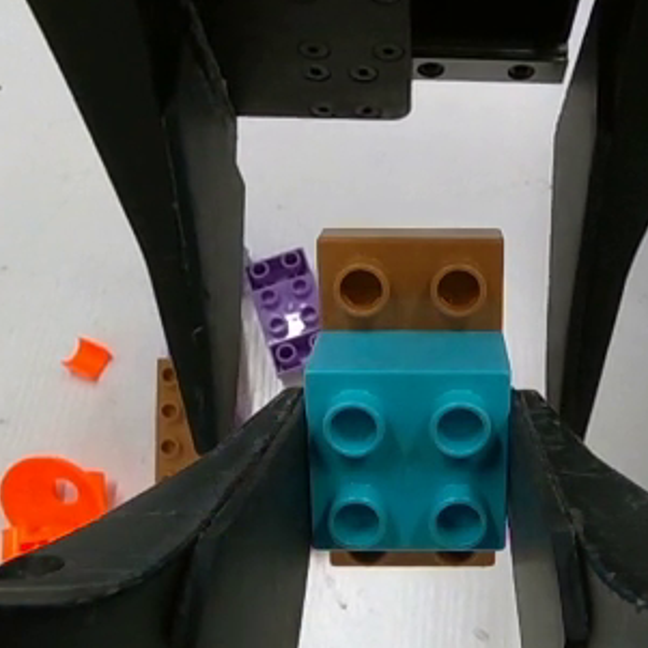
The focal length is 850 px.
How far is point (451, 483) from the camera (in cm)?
13.4
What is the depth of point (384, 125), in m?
0.48
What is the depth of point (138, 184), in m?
0.14
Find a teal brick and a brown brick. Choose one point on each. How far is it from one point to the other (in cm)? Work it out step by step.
Teal brick: at (407, 410), depth ≈ 13.1 cm
Brown brick: at (431, 280), depth ≈ 14.4 cm
Gap in the image plane ≈ 2.1 cm
Depth gap = 14.4 - 13.1 = 1.3 cm
Distance = √(gap in the image plane² + depth gap²) = √(2.1² + 1.3²) = 2.5 cm
